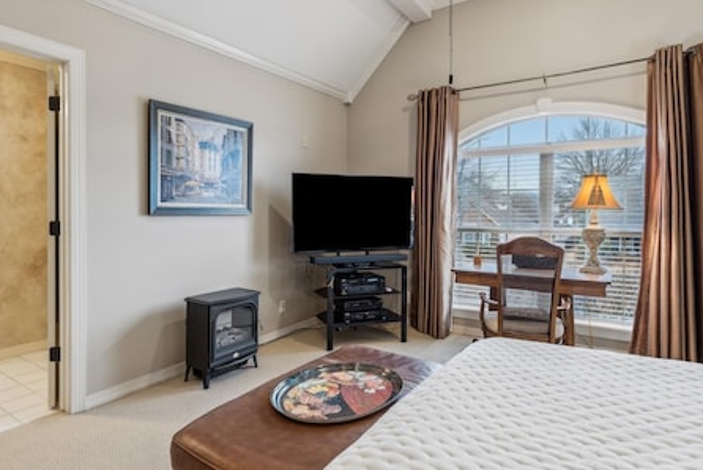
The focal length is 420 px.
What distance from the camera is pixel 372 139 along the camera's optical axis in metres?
4.74

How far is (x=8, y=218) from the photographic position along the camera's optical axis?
3.52m

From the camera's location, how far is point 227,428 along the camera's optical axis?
1.53m

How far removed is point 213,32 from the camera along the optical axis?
3202 millimetres

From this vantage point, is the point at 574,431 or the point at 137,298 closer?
the point at 574,431

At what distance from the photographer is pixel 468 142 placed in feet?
14.1

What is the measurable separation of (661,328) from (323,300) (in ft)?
10.0

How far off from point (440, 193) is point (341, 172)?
4.19 ft

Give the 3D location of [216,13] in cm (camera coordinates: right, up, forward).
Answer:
(-105, 172, 309)

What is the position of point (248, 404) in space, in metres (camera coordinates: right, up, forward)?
(-0.41, -0.66, 1.71)

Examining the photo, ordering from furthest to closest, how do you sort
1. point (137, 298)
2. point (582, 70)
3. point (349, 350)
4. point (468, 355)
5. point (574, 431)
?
point (582, 70)
point (137, 298)
point (349, 350)
point (468, 355)
point (574, 431)

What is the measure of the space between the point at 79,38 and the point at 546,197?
396cm

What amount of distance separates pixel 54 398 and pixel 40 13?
7.66ft

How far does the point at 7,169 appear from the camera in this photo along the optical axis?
348cm

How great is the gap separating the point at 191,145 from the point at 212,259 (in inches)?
36.9

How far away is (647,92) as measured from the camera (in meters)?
3.33

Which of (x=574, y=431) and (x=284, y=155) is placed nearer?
(x=574, y=431)

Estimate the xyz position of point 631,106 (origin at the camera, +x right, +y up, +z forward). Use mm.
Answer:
(2280, 1061, 3450)

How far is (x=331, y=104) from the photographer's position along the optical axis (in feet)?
15.3

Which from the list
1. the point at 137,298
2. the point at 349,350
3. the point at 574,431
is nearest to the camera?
the point at 574,431

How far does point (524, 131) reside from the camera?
4048mm

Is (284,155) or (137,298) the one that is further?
(284,155)

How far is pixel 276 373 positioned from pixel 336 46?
310 centimetres
